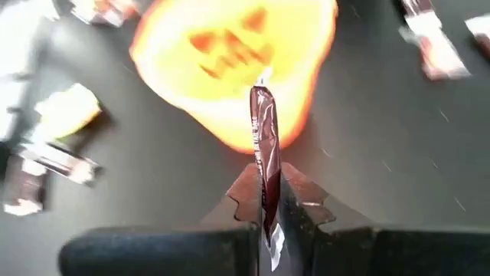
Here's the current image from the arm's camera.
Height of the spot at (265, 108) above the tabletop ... 15.2 cm.
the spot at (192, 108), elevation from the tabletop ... 11.2 cm.
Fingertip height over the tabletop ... 13.3 cm.
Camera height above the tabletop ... 23.8 cm.
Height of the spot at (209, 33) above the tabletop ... 7.1 cm.
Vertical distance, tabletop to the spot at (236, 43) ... 4.7 cm.
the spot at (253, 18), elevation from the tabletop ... 7.1 cm.
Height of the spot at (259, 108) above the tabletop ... 15.3 cm.
